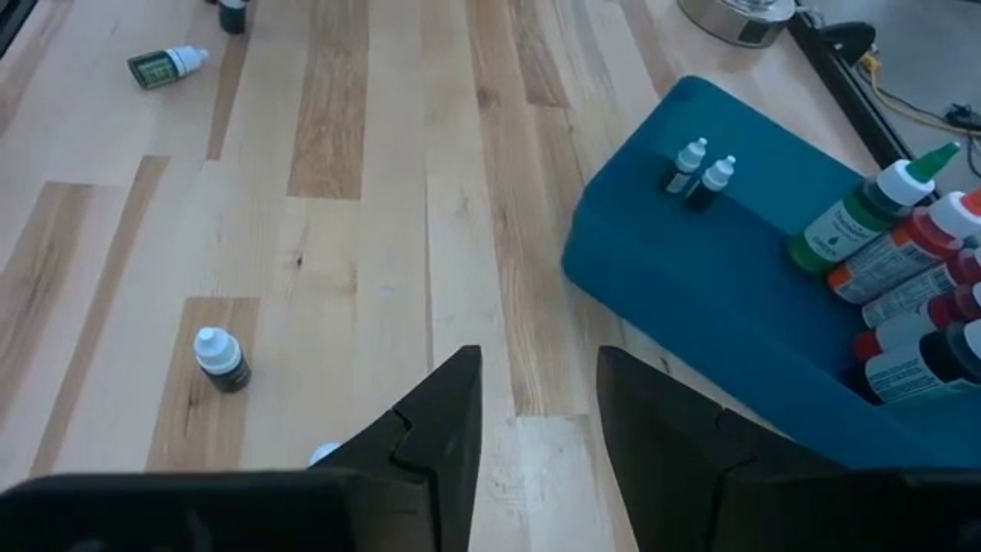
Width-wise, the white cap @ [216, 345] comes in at 2.3 cm.
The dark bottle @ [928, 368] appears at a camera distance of 27.6 cm.
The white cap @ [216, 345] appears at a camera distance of 21.9 cm.
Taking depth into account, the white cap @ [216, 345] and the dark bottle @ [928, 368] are 37.0 cm apart.
